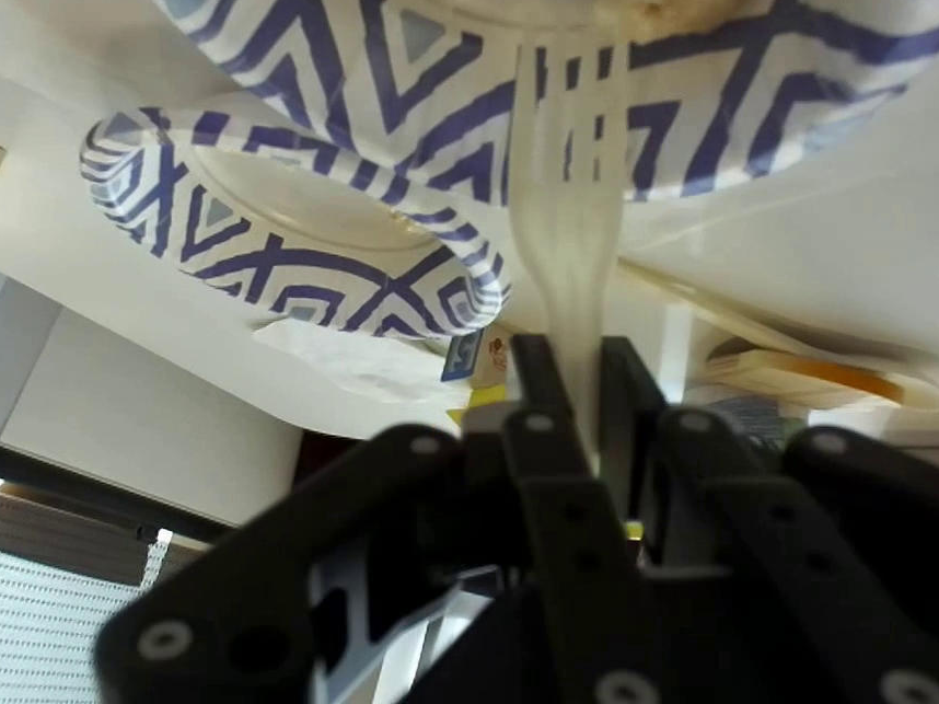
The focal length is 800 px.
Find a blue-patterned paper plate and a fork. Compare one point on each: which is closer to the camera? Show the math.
Blue-patterned paper plate: pixel (414, 289), depth ≈ 32.2 cm
Fork: pixel (565, 160), depth ≈ 17.4 cm
Depths: 17.4 < 32.2
Closer to the camera: fork
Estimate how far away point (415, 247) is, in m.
0.319
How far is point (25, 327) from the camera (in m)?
1.037
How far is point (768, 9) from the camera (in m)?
0.151
